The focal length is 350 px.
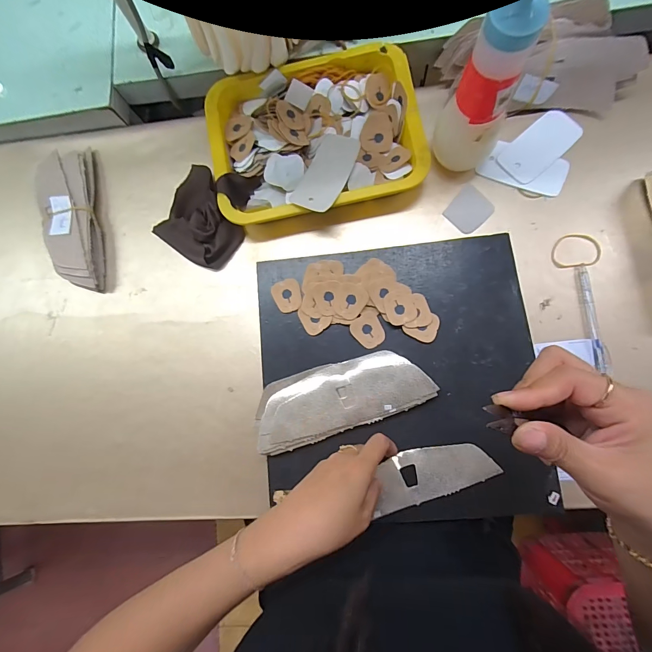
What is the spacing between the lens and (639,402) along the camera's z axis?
0.623 feet

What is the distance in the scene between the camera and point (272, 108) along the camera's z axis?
42.1cm

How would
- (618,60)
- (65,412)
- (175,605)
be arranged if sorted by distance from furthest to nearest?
(65,412) → (618,60) → (175,605)

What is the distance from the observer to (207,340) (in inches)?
17.28

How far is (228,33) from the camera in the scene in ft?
1.241

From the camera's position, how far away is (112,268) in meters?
0.467

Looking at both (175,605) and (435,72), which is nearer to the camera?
(175,605)

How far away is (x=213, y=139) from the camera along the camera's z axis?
16.94 inches

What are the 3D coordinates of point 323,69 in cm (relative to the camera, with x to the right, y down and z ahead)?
(-0.3, -31.9, 43.2)

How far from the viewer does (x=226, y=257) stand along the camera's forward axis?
45.1 centimetres

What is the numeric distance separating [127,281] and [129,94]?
0.263 metres

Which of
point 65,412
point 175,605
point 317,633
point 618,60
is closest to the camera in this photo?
point 317,633

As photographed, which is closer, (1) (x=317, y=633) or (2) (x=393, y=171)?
(1) (x=317, y=633)

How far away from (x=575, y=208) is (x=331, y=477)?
0.416 metres

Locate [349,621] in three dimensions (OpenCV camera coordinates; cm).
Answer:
(1.4, 17.4, 20.4)

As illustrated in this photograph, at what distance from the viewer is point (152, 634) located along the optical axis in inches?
10.22

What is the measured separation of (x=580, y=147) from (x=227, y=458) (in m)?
0.579

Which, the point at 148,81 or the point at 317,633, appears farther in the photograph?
the point at 148,81

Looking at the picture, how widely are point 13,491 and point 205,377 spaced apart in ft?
0.946

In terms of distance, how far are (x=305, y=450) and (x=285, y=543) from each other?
0.404ft

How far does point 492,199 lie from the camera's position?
428 millimetres

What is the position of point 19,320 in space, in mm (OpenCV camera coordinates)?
(-410, -8, 464)

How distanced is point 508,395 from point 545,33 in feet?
1.415
